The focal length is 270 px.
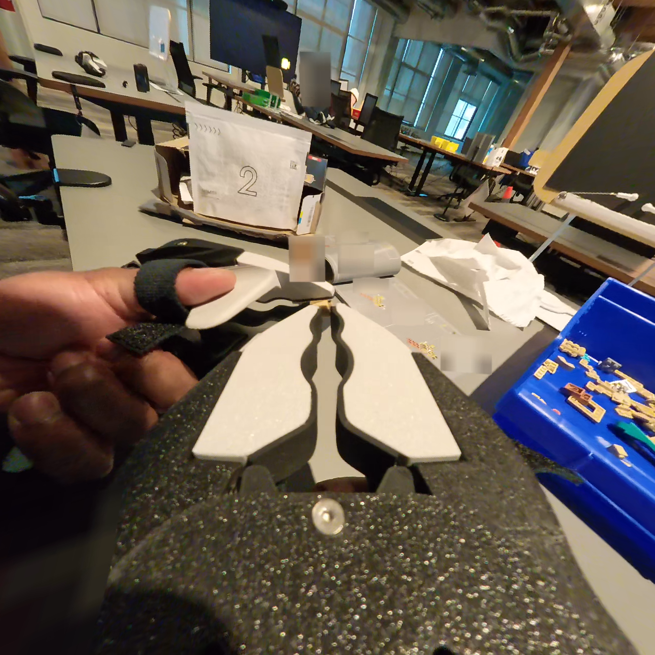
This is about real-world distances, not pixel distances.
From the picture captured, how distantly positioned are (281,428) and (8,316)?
0.137 meters

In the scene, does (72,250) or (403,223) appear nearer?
(72,250)

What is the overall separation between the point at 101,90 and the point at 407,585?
1.989 m

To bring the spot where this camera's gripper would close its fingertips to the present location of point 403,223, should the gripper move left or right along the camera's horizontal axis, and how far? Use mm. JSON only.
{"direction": "right", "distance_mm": 186}

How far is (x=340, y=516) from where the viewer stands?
5.1 centimetres

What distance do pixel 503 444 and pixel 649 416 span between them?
426 mm

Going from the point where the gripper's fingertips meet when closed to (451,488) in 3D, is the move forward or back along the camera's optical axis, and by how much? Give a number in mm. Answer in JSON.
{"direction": "back", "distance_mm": 86}

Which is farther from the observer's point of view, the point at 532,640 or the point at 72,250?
the point at 72,250

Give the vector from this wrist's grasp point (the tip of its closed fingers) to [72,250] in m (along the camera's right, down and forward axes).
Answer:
(-0.281, -0.075, 0.159)

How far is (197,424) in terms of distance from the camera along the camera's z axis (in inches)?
2.75

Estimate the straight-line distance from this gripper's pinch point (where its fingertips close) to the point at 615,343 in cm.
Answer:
45.9

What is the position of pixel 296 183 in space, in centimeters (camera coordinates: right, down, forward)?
(-4.9, -22.7, 43.3)

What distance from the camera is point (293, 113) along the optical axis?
10.492 ft

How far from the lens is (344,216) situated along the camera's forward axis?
616mm

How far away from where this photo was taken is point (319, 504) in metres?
0.052

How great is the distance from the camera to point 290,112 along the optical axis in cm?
324.4

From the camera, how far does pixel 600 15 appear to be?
3853 millimetres

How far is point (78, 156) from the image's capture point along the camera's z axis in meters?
0.502

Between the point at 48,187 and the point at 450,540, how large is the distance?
257.3 cm

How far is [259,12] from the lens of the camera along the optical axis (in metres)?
4.451

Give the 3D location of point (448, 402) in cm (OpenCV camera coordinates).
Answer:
(3.4, 2.1, 7.7)

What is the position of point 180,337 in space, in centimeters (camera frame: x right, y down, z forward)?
(-7.8, 0.5, 14.6)

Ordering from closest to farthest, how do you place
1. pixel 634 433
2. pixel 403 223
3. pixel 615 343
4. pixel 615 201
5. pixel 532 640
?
pixel 532 640 → pixel 634 433 → pixel 615 343 → pixel 615 201 → pixel 403 223

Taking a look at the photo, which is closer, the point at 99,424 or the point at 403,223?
the point at 99,424

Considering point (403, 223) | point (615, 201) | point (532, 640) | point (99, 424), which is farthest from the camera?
point (403, 223)

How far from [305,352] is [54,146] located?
28.75 inches

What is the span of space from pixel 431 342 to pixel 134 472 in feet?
1.054
